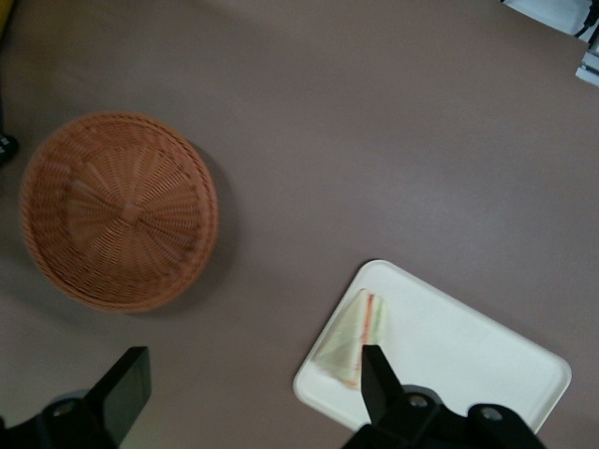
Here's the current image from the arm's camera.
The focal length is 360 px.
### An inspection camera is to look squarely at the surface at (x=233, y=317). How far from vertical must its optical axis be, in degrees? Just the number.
0

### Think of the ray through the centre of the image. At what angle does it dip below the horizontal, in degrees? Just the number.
86

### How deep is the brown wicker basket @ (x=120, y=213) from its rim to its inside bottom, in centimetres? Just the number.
4.3

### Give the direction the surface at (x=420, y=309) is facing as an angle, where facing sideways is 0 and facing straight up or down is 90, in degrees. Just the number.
89

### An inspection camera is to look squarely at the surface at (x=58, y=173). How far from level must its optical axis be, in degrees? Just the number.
36

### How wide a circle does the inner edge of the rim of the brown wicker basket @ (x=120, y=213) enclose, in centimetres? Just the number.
27.5

